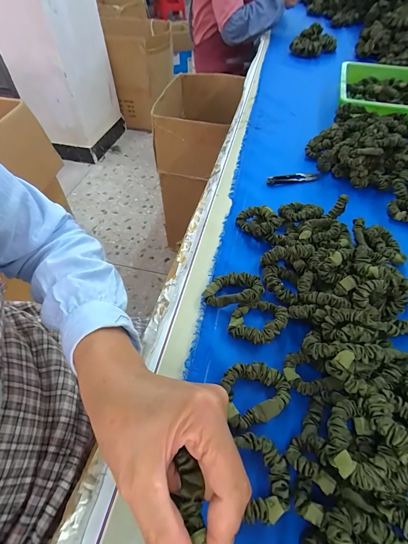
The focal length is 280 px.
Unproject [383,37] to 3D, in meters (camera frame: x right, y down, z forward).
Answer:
(0.575, -0.751, 0.907)

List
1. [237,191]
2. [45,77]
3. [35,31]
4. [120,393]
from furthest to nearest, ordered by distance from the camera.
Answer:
[45,77] > [35,31] > [237,191] > [120,393]

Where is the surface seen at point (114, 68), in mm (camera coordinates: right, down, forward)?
(-569, -1296, 1801)

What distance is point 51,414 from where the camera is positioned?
0.357 m

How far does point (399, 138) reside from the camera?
1.577 ft

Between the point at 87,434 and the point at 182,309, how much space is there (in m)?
0.199

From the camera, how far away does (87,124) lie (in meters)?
1.597

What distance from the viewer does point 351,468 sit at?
0.206 meters

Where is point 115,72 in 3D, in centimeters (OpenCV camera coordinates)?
(-57.1, -128.2, 181.7)

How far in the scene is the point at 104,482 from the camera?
0.764ft

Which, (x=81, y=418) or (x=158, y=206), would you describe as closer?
(x=81, y=418)

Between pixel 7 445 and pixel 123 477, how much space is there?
0.222 meters

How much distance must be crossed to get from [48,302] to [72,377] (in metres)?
0.155

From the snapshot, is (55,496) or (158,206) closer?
(55,496)

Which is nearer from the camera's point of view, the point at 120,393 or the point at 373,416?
the point at 120,393

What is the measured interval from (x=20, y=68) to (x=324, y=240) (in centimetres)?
172.7

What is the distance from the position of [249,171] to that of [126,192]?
121.4cm

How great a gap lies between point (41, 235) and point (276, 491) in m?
0.314

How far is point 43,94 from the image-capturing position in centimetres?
145.3

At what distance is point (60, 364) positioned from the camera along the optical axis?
37.1cm

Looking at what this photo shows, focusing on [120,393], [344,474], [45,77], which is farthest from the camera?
[45,77]

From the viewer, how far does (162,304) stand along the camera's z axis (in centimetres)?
34.8

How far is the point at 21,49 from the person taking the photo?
4.312 feet
